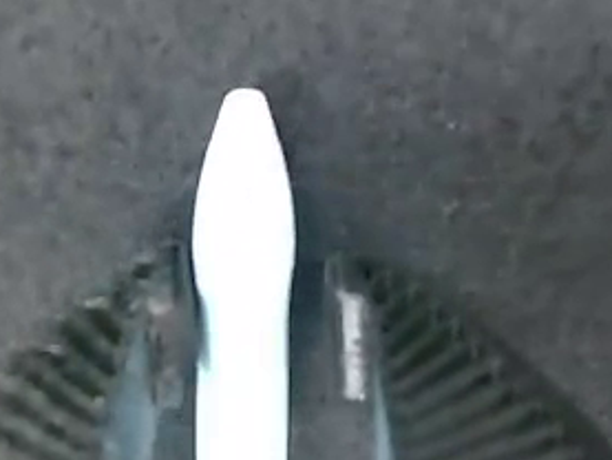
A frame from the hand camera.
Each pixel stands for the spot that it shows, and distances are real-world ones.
[request] How far is the spot at (515,193) from the spot at (166,184)?
[reply] My estimate is 44 mm.
[request] Estimate the distance from the camera to the spot at (407,394).
[reply] About 104 mm.
[request] The spot at (515,193) is it farther from camera than the spot at (473,430)?
[reply] Yep.
[request] I want the one farther from the camera, the spot at (166,184) or the spot at (104,396).
[reply] the spot at (166,184)
